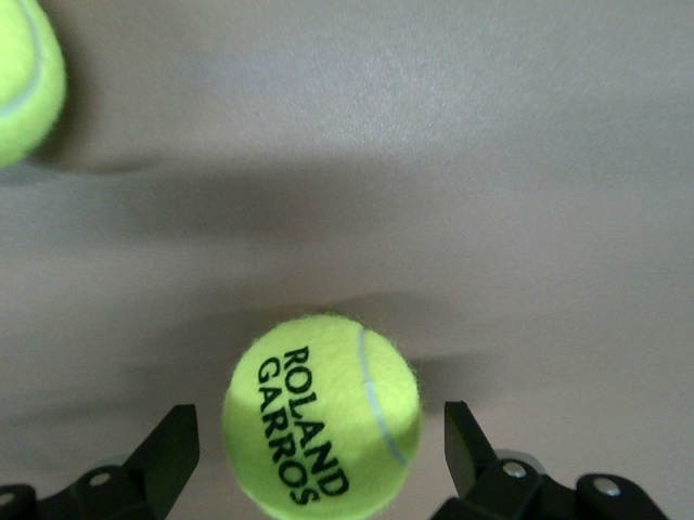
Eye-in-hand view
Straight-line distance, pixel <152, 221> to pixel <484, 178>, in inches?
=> 4.8 in
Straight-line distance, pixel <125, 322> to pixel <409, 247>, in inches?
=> 4.4 in
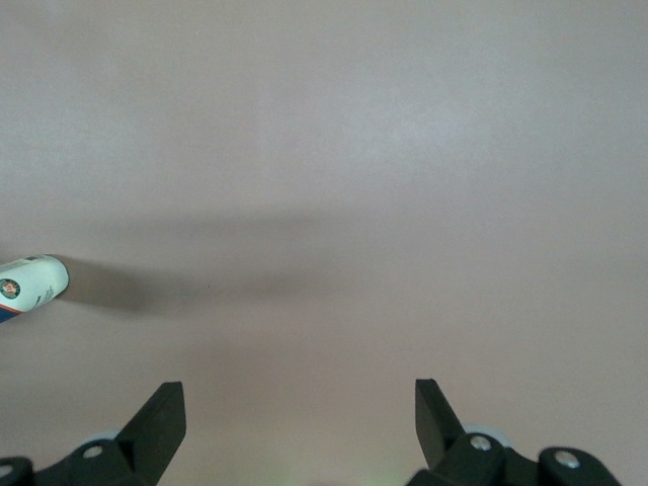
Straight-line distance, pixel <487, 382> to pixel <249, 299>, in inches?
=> 15.9 in
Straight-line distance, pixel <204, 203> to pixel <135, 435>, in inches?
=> 19.9 in
